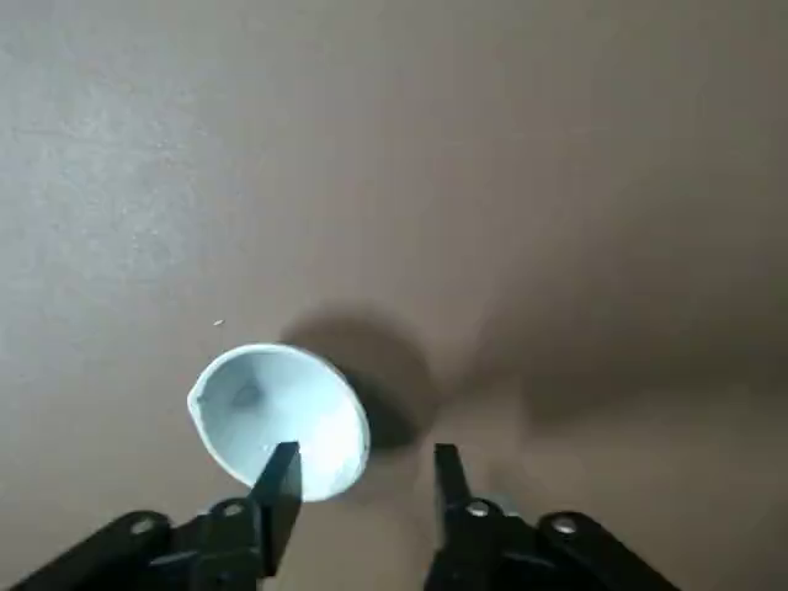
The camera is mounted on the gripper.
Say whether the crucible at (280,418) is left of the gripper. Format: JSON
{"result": true}
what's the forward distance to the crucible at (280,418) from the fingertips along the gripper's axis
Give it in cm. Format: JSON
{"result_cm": 3.0}
